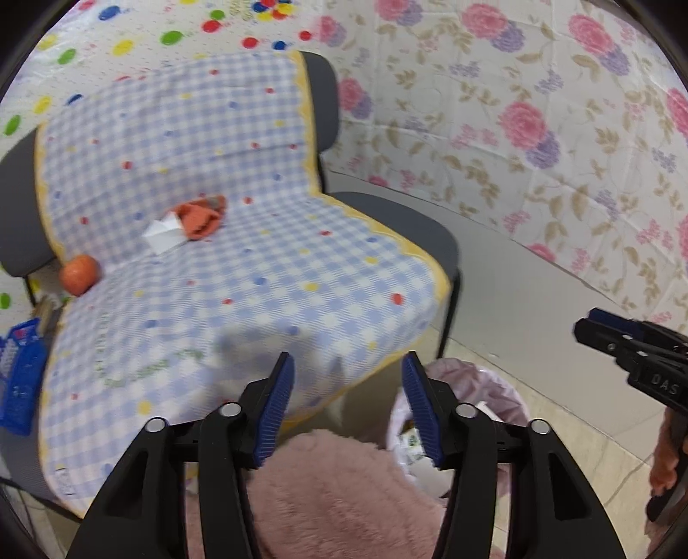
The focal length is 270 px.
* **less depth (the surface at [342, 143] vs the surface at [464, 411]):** The surface at [464, 411].
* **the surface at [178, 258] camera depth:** 34.4 cm.
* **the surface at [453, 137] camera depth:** 51.9 cm.
